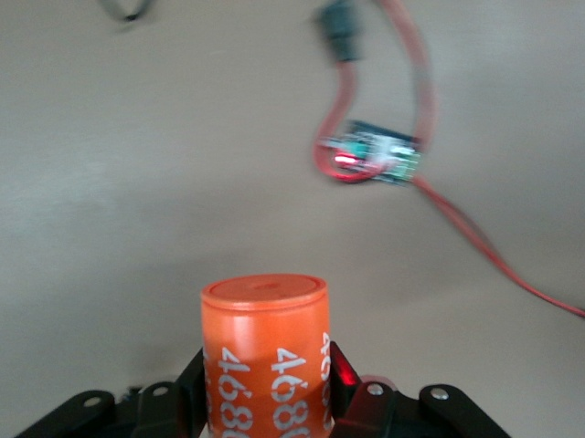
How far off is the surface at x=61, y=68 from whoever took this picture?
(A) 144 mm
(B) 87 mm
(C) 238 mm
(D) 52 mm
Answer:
C
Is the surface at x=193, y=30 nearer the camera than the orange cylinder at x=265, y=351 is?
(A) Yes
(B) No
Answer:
B
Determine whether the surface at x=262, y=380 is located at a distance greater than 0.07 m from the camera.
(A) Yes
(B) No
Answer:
A
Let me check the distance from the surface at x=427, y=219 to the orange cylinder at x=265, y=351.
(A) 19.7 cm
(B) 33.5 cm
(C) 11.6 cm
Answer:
A
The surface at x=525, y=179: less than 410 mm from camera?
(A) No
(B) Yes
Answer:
B
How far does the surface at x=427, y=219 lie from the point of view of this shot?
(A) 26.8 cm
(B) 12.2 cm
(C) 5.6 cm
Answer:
A
